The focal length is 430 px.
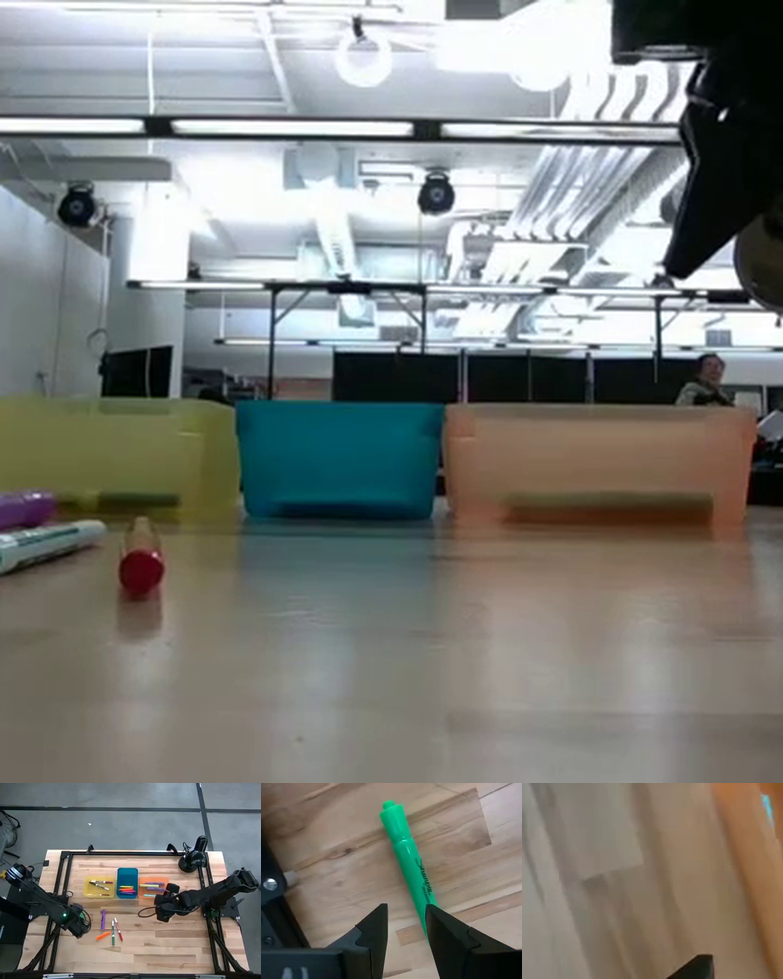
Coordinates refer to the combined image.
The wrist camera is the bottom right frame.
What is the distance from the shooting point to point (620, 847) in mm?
243

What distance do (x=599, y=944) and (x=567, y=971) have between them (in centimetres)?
2.0

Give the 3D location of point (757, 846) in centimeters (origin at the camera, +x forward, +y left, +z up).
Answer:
(20.2, -5.0, 1.7)

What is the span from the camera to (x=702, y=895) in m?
0.245

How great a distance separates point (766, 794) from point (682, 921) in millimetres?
95

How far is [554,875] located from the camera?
9.31 inches

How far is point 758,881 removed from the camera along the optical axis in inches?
8.55

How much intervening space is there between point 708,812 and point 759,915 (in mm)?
68

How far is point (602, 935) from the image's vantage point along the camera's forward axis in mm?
234

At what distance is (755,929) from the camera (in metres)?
0.245

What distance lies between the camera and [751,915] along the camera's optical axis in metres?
0.246

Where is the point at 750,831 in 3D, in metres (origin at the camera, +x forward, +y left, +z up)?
(0.208, -0.048, 0.025)

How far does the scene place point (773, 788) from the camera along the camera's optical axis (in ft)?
0.859

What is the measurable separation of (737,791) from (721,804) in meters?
0.039

